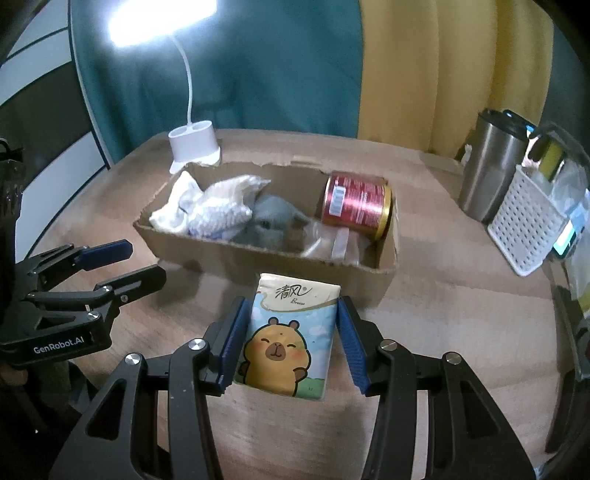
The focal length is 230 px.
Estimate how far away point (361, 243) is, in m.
0.196
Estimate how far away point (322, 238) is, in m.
0.195
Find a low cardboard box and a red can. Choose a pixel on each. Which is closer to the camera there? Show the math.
Low cardboard box: at (302, 185), depth ≈ 25.7 cm
Red can: at (357, 202), depth ≈ 19.8 cm
Comparison: 19.8 < 25.7
Answer: red can
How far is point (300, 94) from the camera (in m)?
0.410
